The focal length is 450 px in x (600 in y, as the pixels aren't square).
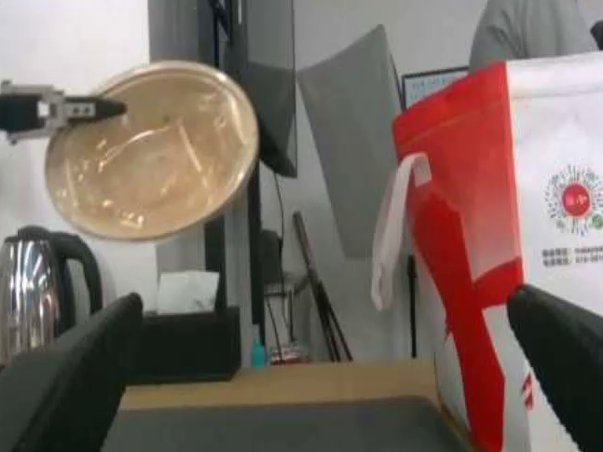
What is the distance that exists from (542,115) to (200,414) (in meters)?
0.52

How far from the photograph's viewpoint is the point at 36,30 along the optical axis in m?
0.98

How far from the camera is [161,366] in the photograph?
2.713ft

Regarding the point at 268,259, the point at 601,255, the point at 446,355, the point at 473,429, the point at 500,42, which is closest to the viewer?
the point at 601,255

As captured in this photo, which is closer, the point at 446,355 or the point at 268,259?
the point at 446,355

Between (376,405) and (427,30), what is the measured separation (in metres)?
2.65

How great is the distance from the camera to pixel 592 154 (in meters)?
0.38

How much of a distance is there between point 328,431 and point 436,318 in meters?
0.18

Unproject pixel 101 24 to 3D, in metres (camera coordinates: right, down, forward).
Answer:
(-0.424, -0.319, 0.966)

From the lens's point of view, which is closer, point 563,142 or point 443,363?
point 563,142

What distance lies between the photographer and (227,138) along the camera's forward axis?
62.5 cm

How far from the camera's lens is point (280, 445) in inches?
20.97

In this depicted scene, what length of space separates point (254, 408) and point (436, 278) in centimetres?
33.4

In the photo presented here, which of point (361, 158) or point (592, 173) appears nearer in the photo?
point (592, 173)

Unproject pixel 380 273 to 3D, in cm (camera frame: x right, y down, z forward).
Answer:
(8.4, 3.8, 48.4)

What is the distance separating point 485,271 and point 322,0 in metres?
2.94

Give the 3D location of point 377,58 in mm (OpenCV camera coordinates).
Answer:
(275, -451, 1675)

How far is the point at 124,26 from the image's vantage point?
961 millimetres

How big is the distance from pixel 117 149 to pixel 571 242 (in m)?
0.56

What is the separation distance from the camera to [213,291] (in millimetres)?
882

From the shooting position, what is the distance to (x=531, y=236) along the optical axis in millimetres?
378

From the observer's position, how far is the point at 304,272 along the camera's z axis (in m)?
3.12

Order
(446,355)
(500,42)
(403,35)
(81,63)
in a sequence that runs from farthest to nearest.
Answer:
(403,35), (500,42), (81,63), (446,355)
